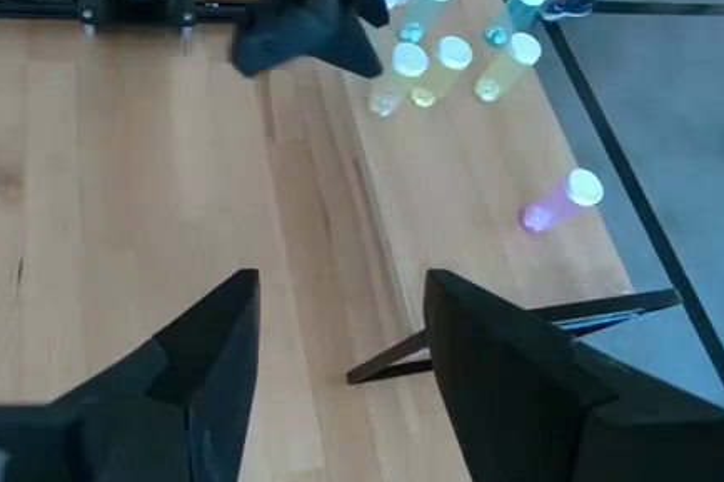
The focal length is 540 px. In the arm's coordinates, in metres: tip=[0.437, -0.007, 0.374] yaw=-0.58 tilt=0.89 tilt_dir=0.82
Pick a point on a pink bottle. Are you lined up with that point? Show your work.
Pink bottle: at (576, 194)
Spot straight below the gripper: (201, 455)
Error right in the picture ≈ 0.234 m
Error up in the picture ≈ 0.154 m
Picture right, in the arm's axes = (cos(yaw), sin(yaw)) = (cos(-0.58), sin(-0.58)) = (0.836, -0.548)
Picture up, in the arm's axes = (-sin(yaw), cos(yaw)) = (0.548, 0.836)
Move = error right * picture right + error up * picture up = 0.234 * (0.836, -0.548) + 0.154 * (0.548, 0.836) = (0.280, 0.001) m
Goal = tip + move = (0.437, -0.007) + (0.280, 0.001) = (0.717, -0.006) m
Distance to move = sqrt(0.280^2 + 0.001^2) = 0.280 m
Lined up (within 0.02 m)? 0.280 >= 0.02, so no
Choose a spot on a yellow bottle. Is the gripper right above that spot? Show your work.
Yellow bottle: at (454, 50)
Spot straight below the gripper: (201, 455)
Error right in the picture ≈ 0.155 m
Error up in the picture ≈ 0.264 m
Picture right, in the arm's axes = (cos(yaw), sin(yaw)) = (cos(-0.58), sin(-0.58)) = (0.836, -0.548)
Picture up, in the arm's axes = (-sin(yaw), cos(yaw)) = (0.548, 0.836)
Move = error right * picture right + error up * picture up = 0.155 * (0.836, -0.548) + 0.264 * (0.548, 0.836) = (0.274, 0.136) m
Goal = tip + move = (0.437, -0.007) + (0.274, 0.136) = (0.711, 0.129) m
Distance to move = sqrt(0.274^2 + 0.136^2) = 0.306 m
Lined up (within 0.02 m)? 0.306 >= 0.02, so no
